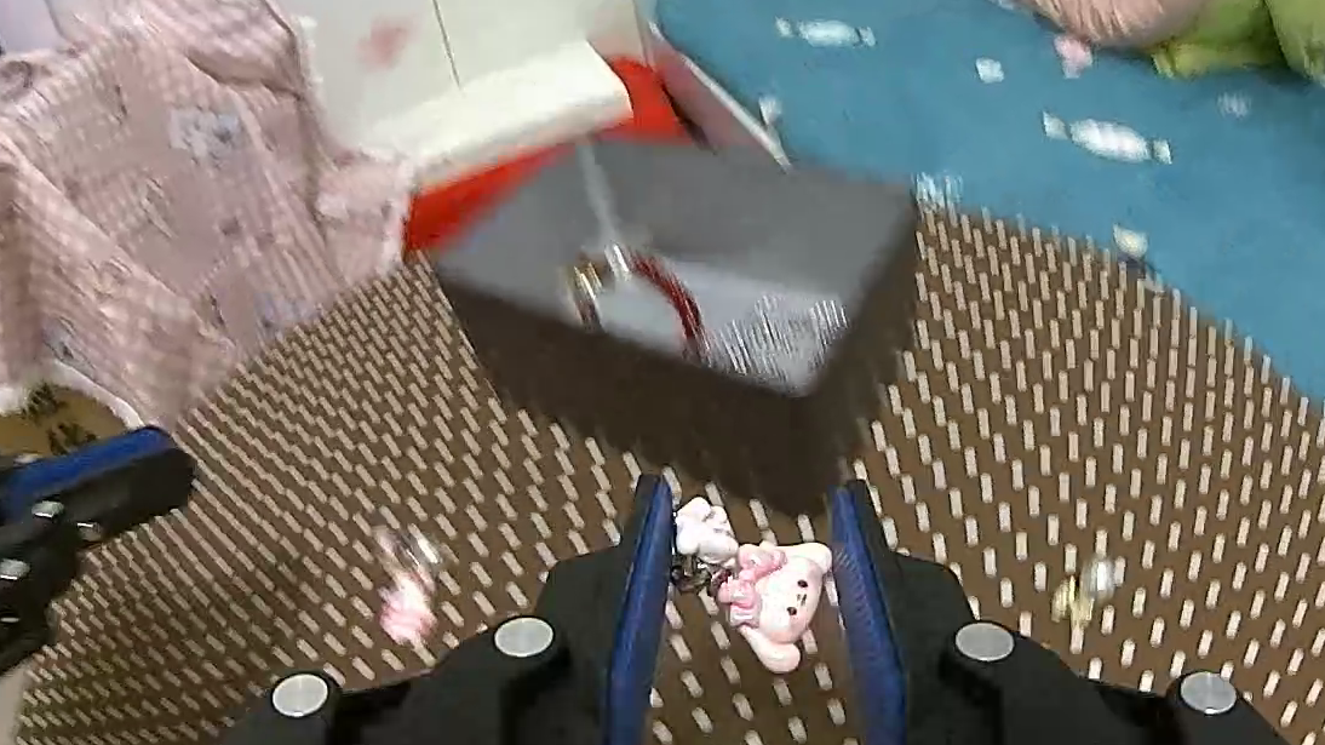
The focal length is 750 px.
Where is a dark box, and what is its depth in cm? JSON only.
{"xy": [733, 222], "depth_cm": 28.9}
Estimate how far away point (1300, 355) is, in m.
0.57
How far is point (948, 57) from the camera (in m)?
1.07
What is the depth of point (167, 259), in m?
0.69
